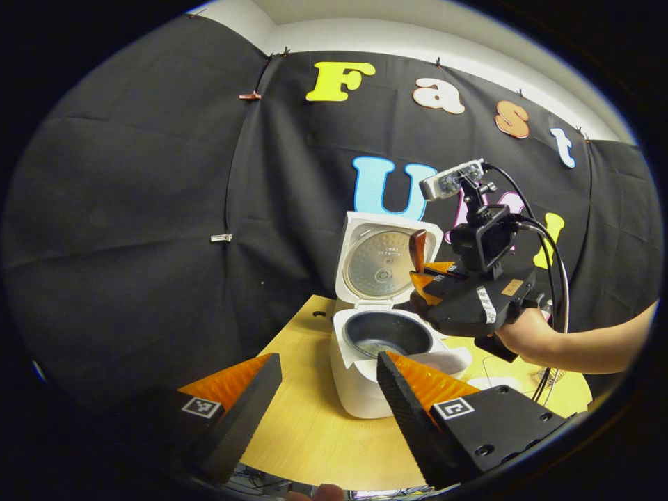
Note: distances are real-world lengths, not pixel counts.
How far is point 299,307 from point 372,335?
1.648ft

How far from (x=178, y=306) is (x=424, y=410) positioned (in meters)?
0.869

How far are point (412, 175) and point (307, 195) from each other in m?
0.418

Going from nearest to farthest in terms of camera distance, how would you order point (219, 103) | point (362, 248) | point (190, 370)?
point (362, 248)
point (219, 103)
point (190, 370)

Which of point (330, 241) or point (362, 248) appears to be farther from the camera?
point (330, 241)

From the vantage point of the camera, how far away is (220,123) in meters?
0.646

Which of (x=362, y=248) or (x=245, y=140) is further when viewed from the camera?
(x=245, y=140)

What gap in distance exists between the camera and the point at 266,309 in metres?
0.984

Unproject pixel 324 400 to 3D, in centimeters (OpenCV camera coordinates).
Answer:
(-1.7, 36.4, 37.5)

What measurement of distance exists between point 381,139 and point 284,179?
0.425 m

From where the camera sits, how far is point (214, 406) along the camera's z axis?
5.9 centimetres

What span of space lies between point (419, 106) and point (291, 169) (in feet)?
2.058

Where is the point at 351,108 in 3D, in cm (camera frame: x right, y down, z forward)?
(7.4, -65.0, 72.8)

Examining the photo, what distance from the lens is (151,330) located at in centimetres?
53.1

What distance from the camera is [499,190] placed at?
0.711 meters

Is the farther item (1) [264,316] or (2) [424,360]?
(1) [264,316]

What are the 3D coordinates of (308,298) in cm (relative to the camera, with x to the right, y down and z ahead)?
(-11.2, 24.1, 96.4)

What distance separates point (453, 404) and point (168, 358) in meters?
0.962

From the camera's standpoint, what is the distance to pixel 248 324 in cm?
95.9

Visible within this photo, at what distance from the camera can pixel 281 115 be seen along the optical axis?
757mm

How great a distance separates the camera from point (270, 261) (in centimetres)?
91.9

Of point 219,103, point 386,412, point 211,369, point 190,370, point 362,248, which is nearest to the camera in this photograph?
point 386,412

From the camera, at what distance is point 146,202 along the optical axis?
18.94 inches
